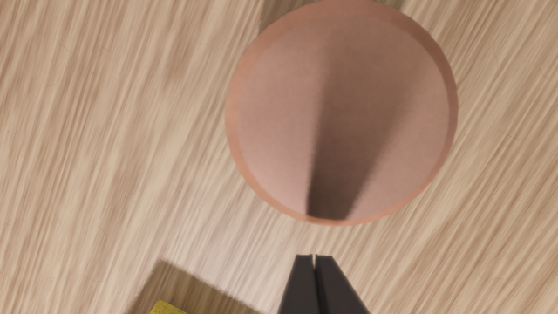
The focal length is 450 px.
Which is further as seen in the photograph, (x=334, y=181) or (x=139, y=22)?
(x=139, y=22)

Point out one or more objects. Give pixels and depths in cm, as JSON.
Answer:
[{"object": "can", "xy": [341, 112], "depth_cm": 12.1}]

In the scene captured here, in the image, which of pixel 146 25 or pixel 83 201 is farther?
pixel 83 201

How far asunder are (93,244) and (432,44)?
0.234 m

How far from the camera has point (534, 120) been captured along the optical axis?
0.805 ft

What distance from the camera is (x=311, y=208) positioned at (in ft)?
0.428

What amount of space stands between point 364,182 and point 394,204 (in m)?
0.011

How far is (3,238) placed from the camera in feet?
0.895

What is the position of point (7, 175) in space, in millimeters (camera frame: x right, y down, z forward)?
(-158, 11, 260)

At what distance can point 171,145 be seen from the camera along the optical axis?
25.3 cm

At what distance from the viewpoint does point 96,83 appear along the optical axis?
24.2cm

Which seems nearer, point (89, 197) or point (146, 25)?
point (146, 25)

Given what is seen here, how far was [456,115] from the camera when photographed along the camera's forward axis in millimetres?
125

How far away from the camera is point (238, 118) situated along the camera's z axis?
0.402 ft

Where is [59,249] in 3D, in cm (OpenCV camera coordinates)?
(-13.5, 5.7, 27.5)

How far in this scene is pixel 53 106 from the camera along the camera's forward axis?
0.247 metres

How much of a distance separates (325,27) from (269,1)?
0.124 m

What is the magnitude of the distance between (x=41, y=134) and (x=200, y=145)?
0.090 m
